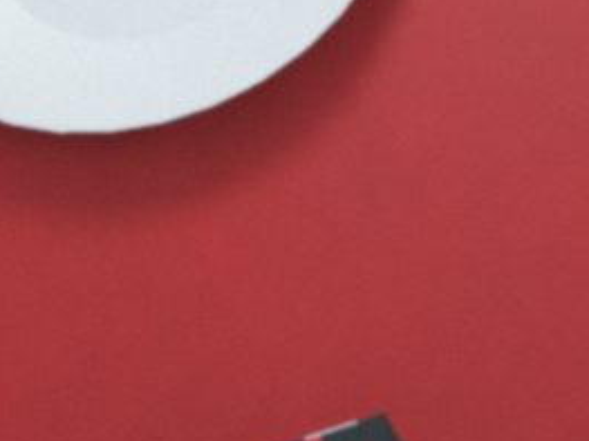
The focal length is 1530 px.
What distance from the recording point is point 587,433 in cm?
53.2

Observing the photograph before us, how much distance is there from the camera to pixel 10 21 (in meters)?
0.64

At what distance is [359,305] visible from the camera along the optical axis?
0.57m

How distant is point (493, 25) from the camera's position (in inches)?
23.65

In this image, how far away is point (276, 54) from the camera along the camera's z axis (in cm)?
59.3
